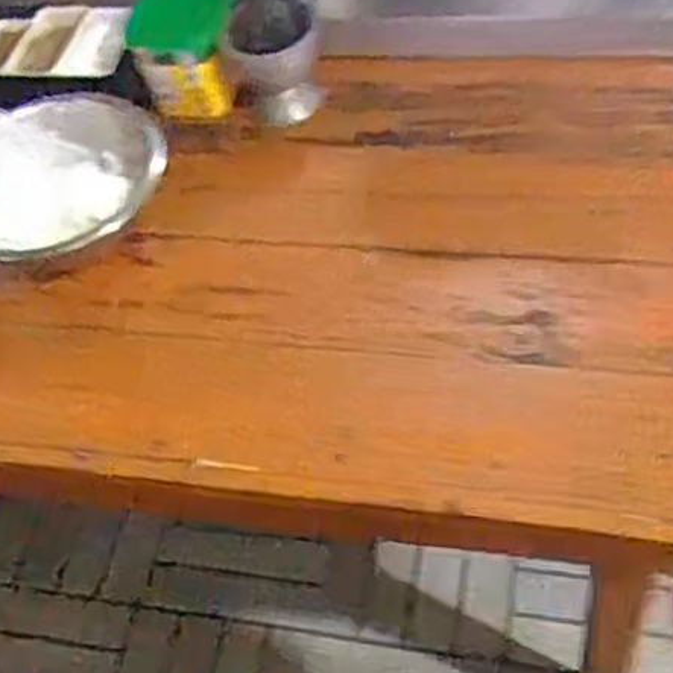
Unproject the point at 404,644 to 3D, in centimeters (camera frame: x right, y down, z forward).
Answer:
(10.8, 48.7, 155.8)

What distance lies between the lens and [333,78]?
1.25 metres

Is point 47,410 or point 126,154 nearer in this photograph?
point 47,410

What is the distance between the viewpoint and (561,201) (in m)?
1.12

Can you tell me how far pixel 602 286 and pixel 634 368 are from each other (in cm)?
10.4

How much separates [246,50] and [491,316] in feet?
1.44

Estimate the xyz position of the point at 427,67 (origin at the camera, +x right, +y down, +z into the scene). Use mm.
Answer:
(116, -343, 1245)

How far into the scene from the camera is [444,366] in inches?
38.23

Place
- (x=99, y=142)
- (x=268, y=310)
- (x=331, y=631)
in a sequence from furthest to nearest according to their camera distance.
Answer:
1. (x=331, y=631)
2. (x=99, y=142)
3. (x=268, y=310)

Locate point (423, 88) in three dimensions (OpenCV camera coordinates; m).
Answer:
(0.109, -0.313, 1.233)

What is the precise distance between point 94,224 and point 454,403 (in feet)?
1.47

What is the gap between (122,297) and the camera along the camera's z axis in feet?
3.57

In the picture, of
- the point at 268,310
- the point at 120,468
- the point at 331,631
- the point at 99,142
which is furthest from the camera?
the point at 331,631

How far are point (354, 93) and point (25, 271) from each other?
465 mm

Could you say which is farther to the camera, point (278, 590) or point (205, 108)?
point (278, 590)

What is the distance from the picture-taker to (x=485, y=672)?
152.1 cm

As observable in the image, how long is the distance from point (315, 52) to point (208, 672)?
963mm

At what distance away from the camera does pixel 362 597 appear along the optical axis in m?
1.59

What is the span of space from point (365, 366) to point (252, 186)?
0.961 ft

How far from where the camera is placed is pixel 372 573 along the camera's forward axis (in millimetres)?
1594

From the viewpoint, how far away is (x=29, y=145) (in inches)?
45.21

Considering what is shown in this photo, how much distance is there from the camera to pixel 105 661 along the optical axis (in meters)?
1.60

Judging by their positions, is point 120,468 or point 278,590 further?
point 278,590
